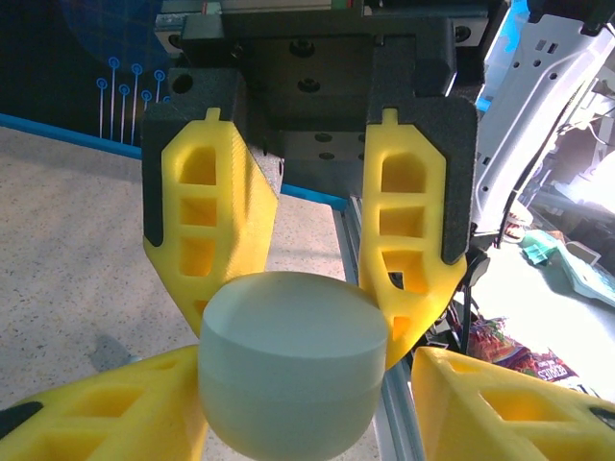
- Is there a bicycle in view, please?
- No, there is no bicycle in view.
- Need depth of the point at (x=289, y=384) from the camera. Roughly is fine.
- about 0.06 m
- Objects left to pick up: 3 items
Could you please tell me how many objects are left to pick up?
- 3 items
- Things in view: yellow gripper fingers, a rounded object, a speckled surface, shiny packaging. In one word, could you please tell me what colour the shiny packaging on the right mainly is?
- Red
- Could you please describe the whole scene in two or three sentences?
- Yellow gripper fingers with black mounts surround a smooth, rounded, pale-green object above a speckled, light-coloured surface. More yellow fingers reach in from the bottom corners. Dark machinery is at the top, and some shiny red packaging and bright clutter can be seen on the right.
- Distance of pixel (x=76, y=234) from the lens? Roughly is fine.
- about 0.43 m
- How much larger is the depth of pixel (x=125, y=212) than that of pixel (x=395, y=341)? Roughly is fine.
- about 0.40 m
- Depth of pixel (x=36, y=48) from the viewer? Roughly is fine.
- about 0.60 m
